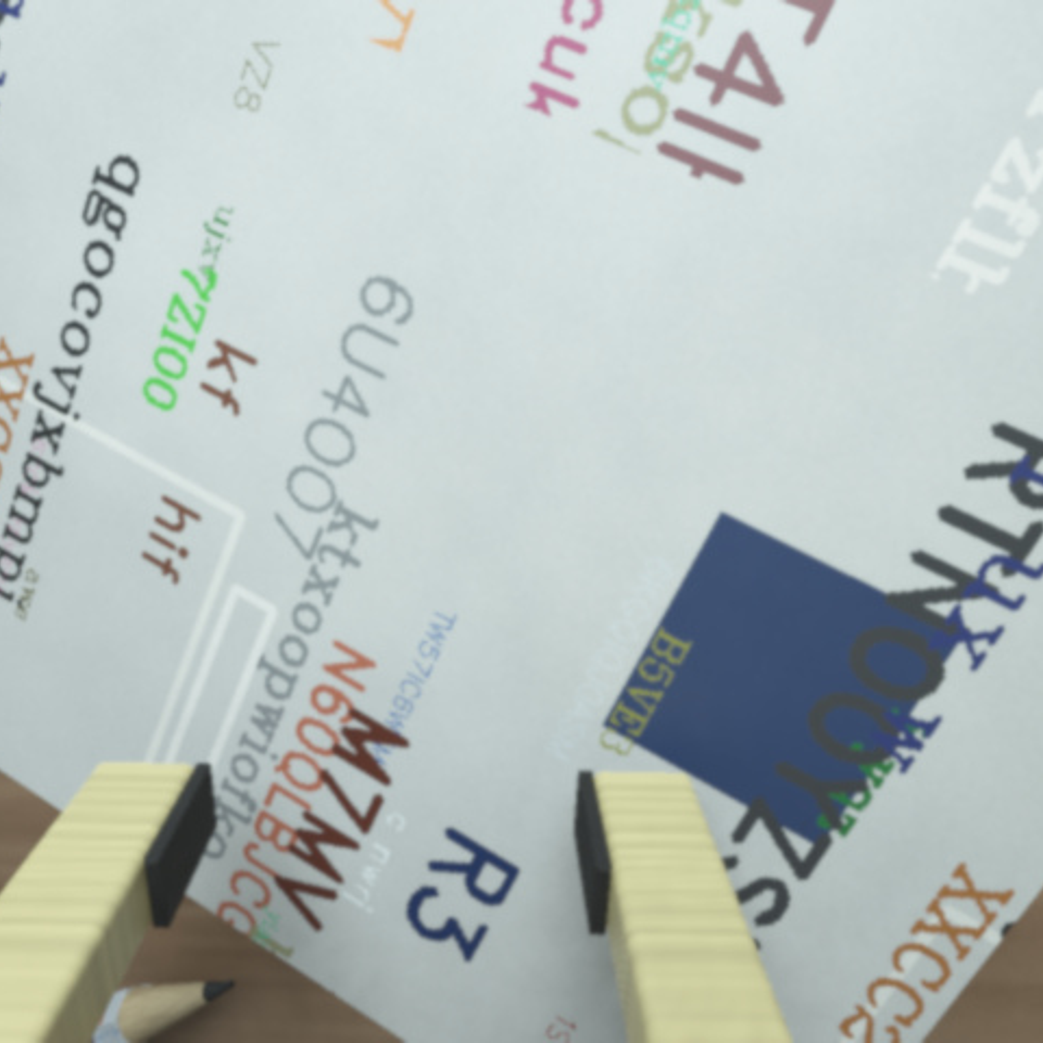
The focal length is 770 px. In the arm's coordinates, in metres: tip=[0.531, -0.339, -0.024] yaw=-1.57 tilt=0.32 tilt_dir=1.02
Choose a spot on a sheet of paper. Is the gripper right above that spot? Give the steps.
Sheet of paper: at (516, 450)
Going straight down, the gripper lands at: (433, 748)
Error right in the picture ≈ 0.012 m
Error up in the picture ≈ 0.046 m
Picture right, in the arm's axes = (cos(yaw), sin(yaw)) = (cos(-1.57), sin(-1.57)) = (0.001, -1.000)
Picture up, in the arm's axes = (-sin(yaw), cos(yaw)) = (1.000, 0.001)
Move = error right × picture right + error up × picture up = 0.012 × (0.001, -1.000) + 0.046 × (1.000, 0.001) = (0.046, -0.012) m
Goal = tip + move = (0.531, -0.339) + (0.046, -0.012) = (0.577, -0.351) m
Distance to move = √(0.046² + (-0.012)²) = 0.048 m
Lined up (within 0.02 m)? 0.048 ≥ 0.02, so no
